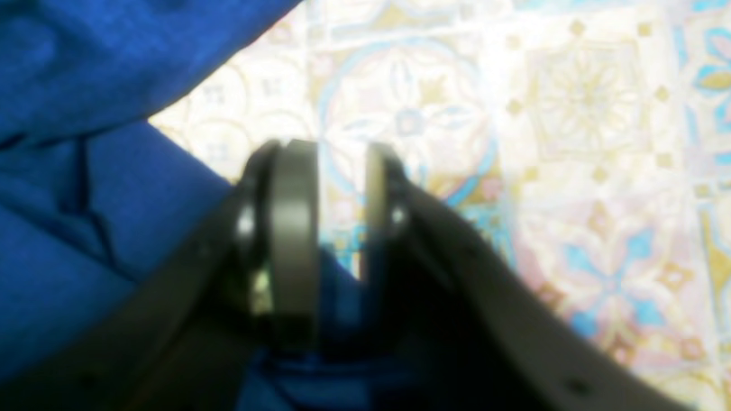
Input: How far is pixel (461,51) from pixel (238,166)? (Unit: cm) Leave out the unit.
Output: 11.9
Input: What is the distance between the camera and pixel (390,146)? (Unit: cm) Leave out the unit.
Output: 23.1
Input: Depth estimate for pixel (461,51), please. (Unit: cm) Leave out the unit.
Output: 24.0
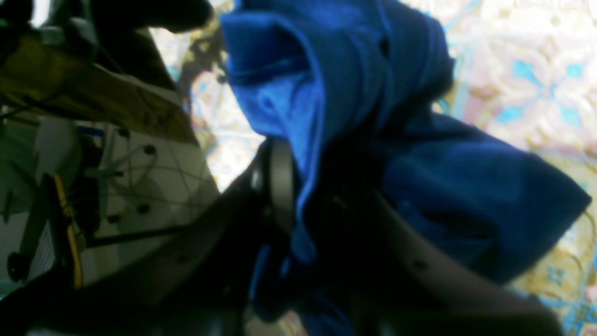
Input: How far is pixel (193,87) from pixel (524,94)? (Unit: cm) Leave out the unit.
Output: 33.5
Input: What is the distance between the camera and pixel (59,105)? (Unit: cm) Leave out the unit.
Output: 70.3
Input: Depth estimate for pixel (202,138), please. (Unit: cm) Leave out the unit.
Output: 31.9
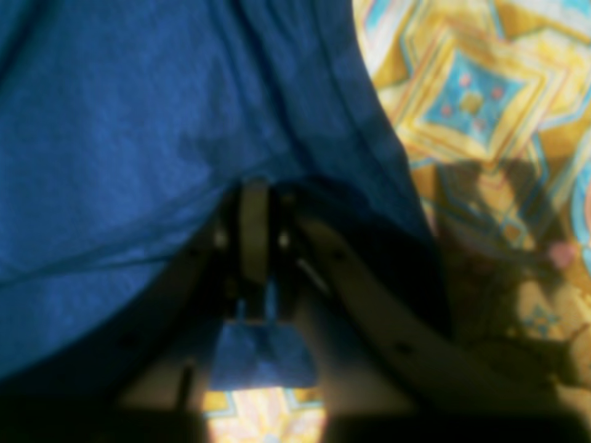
Input: How far is pixel (456,72) from pixel (216,112)? (Unit: cm) Leave out the unit.
Output: 10.4
Input: What is the distance between the camera and pixel (456,72)? (Unit: cm) Leave out the unit.
Output: 14.5
Input: Depth estimate for pixel (81,108), please. (Unit: cm) Leave out the unit.
Output: 17.4
